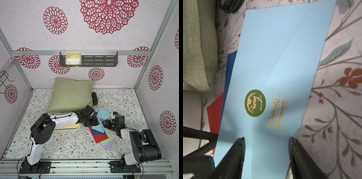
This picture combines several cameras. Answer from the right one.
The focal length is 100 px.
### how far to strafe and how far to raise or lower to aim at the light blue envelope near (279,54)
A: right 1 centimetre / down 7 centimetres B: right 1 centimetre / up 7 centimetres
B

### whats the distance to the white storage box near (183,108) from the gripper fingers
A: 3 centimetres B: 21 centimetres C: 6 centimetres D: 11 centimetres
B

